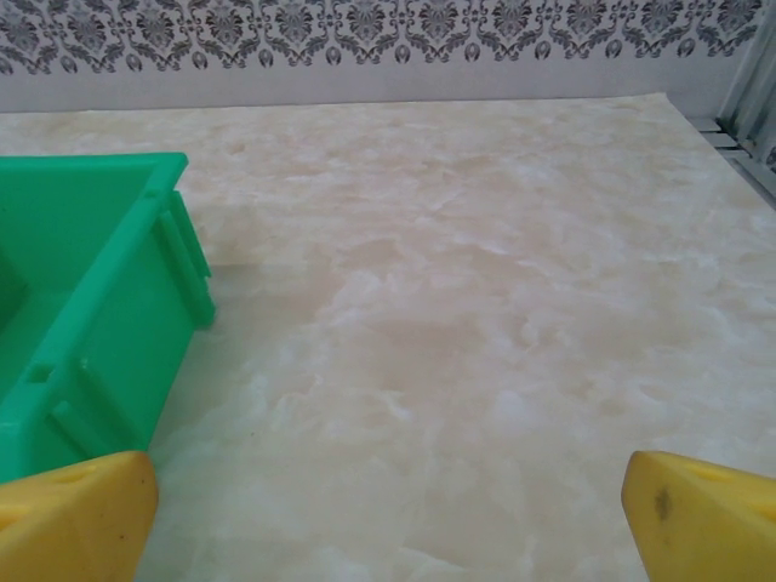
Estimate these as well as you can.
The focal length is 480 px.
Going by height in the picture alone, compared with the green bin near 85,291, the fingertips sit lower.
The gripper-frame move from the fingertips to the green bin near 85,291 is 98 mm left, 7 mm up and 70 mm forward.
